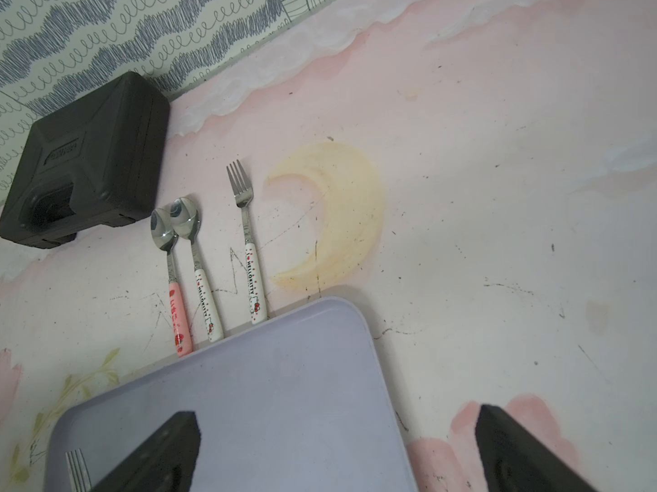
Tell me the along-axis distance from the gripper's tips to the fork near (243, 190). 28 cm
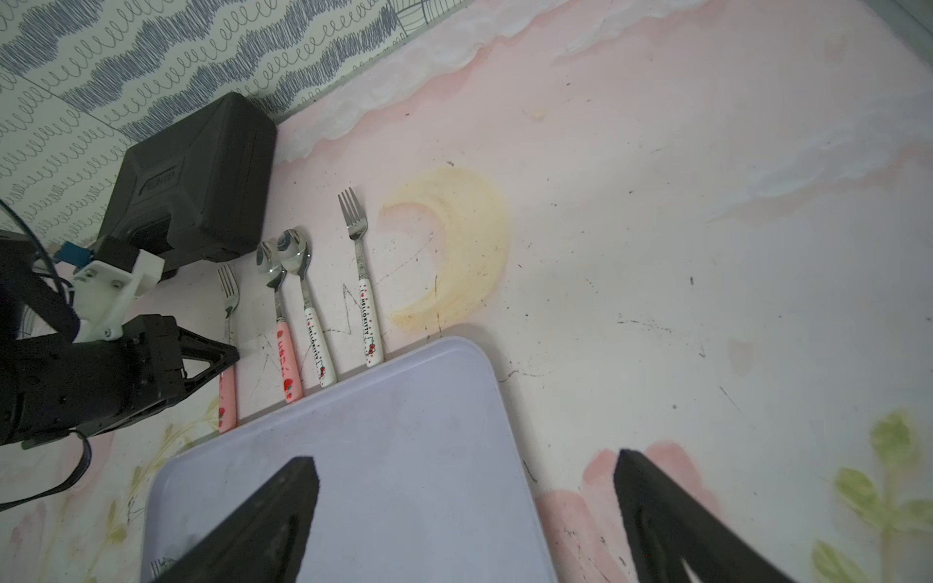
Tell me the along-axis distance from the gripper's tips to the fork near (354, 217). 28 cm
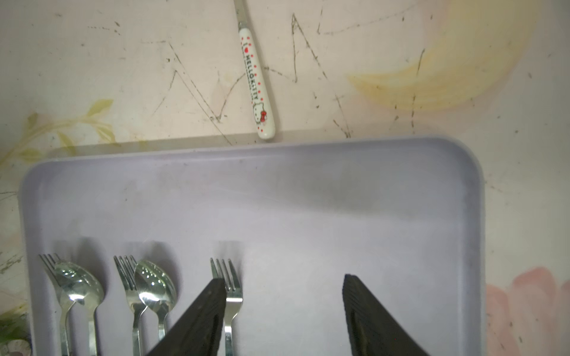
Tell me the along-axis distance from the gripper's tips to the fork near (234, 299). 5 cm
